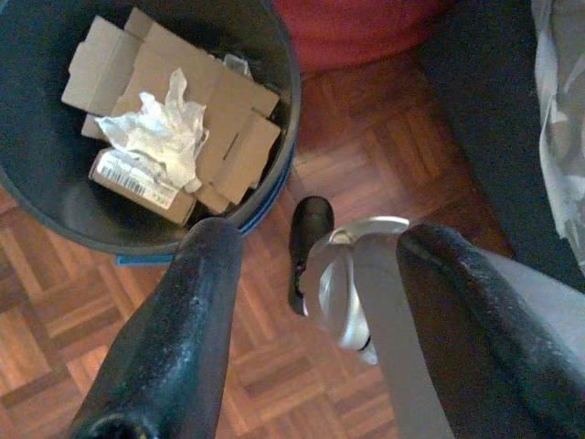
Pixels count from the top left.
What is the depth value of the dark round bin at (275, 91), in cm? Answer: 44.6
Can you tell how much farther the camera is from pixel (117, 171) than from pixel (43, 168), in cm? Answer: 7.6
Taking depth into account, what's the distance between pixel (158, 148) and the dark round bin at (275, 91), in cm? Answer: 16.6
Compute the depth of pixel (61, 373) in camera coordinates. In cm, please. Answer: 63.4
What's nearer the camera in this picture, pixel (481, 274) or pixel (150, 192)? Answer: pixel (481, 274)
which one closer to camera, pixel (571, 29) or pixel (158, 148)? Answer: pixel (571, 29)
